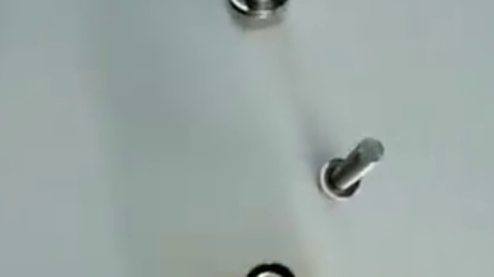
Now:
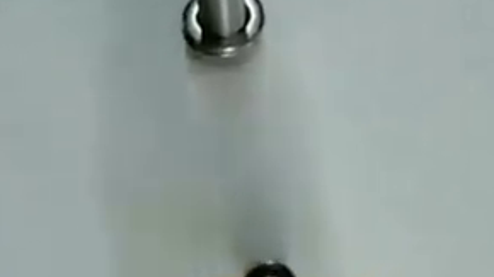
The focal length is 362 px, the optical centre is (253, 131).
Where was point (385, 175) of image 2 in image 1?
[403, 96]
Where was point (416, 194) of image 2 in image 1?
[430, 108]
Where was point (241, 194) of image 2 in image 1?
[295, 124]
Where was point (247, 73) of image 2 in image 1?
[281, 34]
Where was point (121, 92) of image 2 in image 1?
[179, 62]
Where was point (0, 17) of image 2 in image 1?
[46, 21]
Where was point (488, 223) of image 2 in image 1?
[491, 126]
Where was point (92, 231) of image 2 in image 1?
[173, 177]
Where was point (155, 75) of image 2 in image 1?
[206, 45]
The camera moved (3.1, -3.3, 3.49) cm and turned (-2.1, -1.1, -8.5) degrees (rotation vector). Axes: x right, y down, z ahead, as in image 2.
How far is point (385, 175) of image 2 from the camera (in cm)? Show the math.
In image 1: (403, 96)
Lens distortion: too large to triangulate
Estimated depth ~ 15.1 cm
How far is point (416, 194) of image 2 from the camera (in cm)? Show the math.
In image 1: (430, 108)
Lens distortion: too large to triangulate
Estimated depth ~ 14.9 cm
